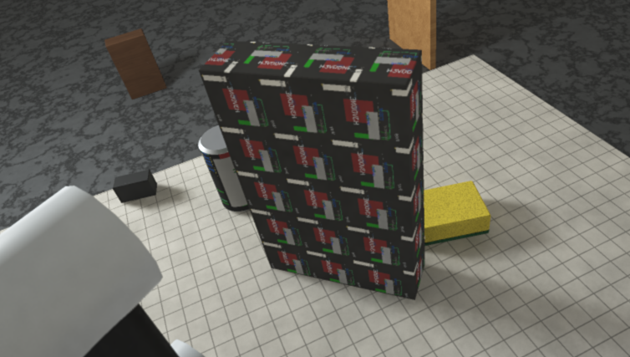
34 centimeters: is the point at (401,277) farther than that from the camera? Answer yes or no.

yes

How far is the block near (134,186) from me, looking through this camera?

78.7 centimeters

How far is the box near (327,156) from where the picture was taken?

47.2 centimeters

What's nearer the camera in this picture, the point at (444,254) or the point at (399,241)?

the point at (399,241)

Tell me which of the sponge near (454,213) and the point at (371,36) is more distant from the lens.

the point at (371,36)

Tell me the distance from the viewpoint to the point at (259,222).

59.2 centimeters

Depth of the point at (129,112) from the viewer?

252.6 centimeters

